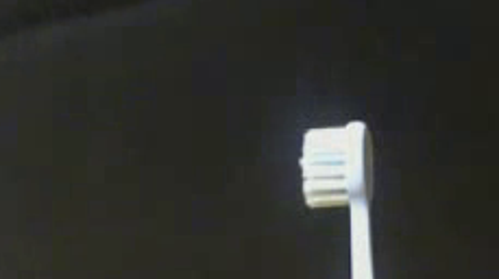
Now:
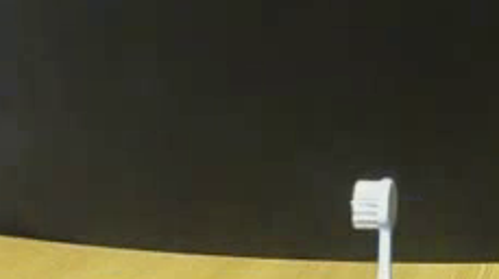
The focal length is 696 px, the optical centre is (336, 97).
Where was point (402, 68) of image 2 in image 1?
[425, 174]
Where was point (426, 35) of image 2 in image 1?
[455, 132]
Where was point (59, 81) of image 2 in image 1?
[17, 189]
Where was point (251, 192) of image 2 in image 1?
out of view
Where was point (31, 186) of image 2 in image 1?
out of view
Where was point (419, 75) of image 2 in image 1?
[448, 182]
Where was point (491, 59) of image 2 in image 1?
out of view
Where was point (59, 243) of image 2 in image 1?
out of view
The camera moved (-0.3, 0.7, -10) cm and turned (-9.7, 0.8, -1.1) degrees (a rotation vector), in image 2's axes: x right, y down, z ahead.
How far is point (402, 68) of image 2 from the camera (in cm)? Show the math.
Same point in image 1: (425, 174)
Lens distortion: too large to triangulate
Depth ≈ 47.0 cm
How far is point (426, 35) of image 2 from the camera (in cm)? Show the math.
Same point in image 1: (455, 132)
Lens distortion: too large to triangulate
Depth ≈ 45.4 cm
